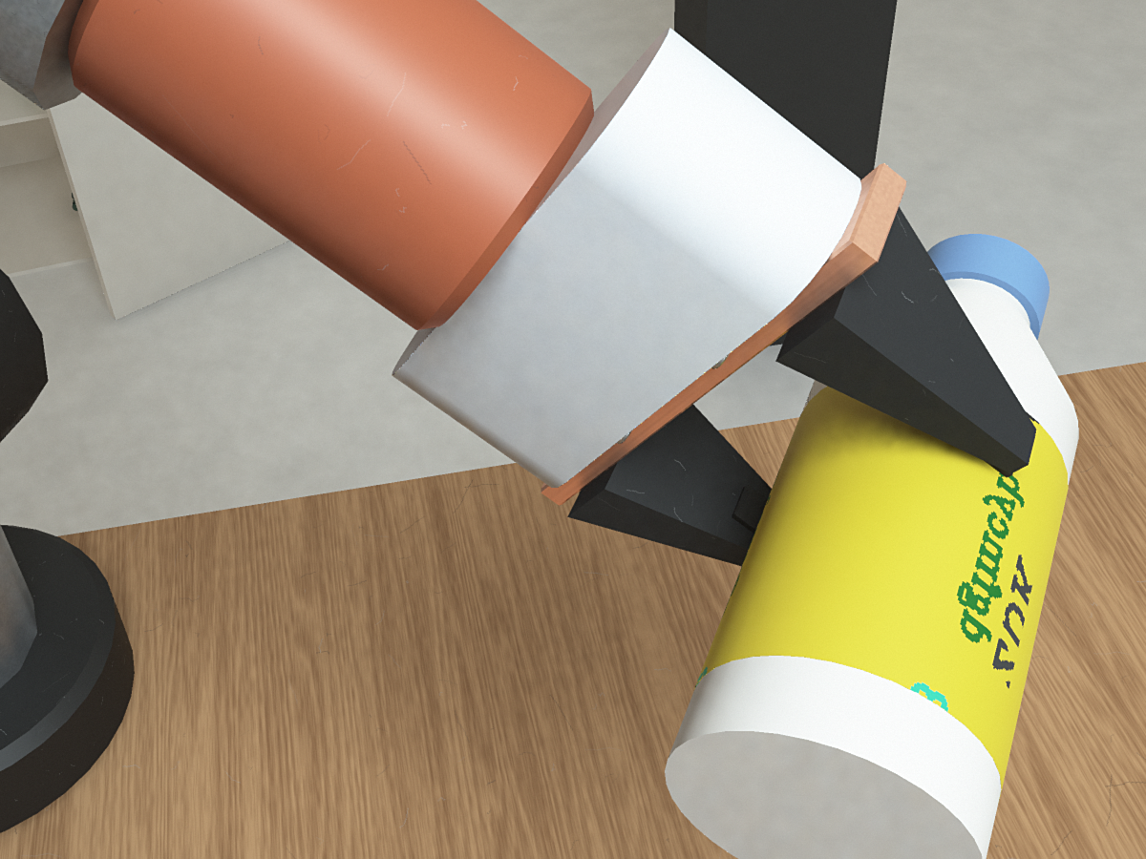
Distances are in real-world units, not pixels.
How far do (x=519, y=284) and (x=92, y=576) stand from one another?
288 mm

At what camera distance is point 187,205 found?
178.5cm

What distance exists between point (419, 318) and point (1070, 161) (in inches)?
76.63

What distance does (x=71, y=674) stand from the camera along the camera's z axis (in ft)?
1.486

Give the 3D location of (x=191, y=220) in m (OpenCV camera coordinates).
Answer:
(-0.485, -0.265, 1.800)

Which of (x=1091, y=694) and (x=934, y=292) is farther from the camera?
(x=1091, y=694)

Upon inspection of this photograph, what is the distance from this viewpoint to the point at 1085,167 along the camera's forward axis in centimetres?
200.8

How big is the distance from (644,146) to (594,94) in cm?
203.0

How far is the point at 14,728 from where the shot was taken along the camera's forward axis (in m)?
0.438

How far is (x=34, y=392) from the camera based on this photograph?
1.389 feet

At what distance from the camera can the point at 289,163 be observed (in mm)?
237

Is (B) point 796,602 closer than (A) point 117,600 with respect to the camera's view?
Yes

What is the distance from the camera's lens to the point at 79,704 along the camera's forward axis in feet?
1.472

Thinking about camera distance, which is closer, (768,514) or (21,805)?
(768,514)

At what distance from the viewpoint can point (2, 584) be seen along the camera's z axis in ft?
1.446

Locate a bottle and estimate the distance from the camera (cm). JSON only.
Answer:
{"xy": [885, 615], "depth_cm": 23.7}

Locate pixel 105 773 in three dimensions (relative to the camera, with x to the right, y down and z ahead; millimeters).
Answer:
(-154, 113, 466)

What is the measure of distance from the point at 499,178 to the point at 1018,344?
0.370 ft
